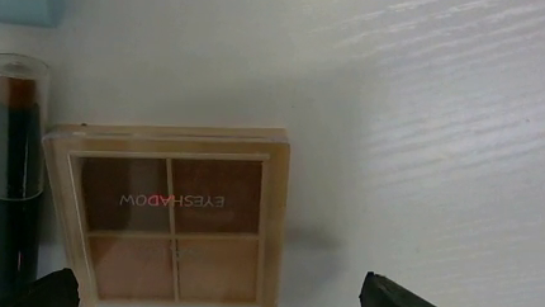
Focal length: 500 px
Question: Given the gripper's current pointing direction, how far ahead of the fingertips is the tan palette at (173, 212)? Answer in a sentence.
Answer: Looking down the gripper's axis, the fingertips are behind the tan palette at (173, 212) by 18 millimetres.

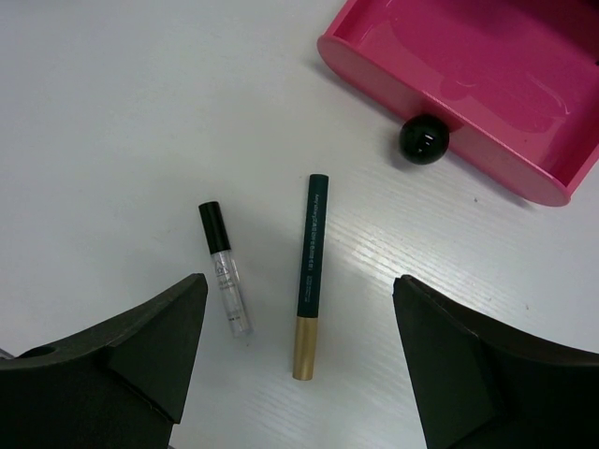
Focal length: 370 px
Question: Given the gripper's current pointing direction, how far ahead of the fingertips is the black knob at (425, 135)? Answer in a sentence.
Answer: Looking down the gripper's axis, the fingertips are behind the black knob at (425, 135) by 101 millimetres.

